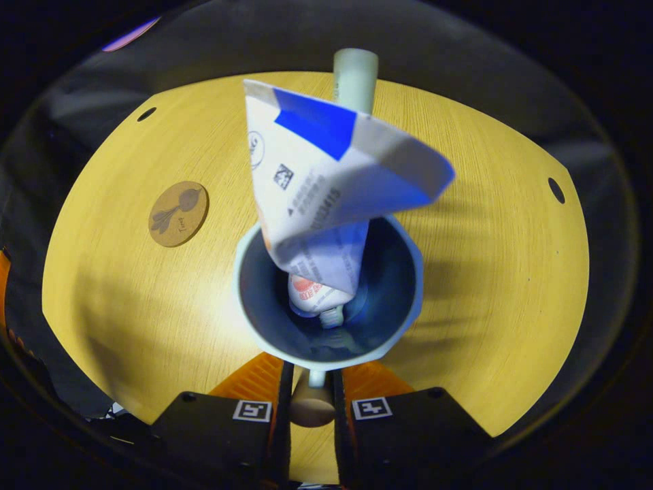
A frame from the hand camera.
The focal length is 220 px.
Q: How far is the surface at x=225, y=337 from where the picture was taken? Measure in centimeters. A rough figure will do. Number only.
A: 16
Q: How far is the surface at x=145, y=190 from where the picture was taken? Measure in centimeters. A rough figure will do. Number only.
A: 21
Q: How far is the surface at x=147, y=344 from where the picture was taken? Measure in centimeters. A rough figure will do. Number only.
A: 15
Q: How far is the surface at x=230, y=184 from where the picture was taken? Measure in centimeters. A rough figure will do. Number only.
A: 20
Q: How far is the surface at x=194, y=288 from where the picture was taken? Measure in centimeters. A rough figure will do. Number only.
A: 17
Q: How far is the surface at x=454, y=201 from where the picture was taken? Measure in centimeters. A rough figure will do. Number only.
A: 20
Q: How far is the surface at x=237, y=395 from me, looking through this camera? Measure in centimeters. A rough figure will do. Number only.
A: 7
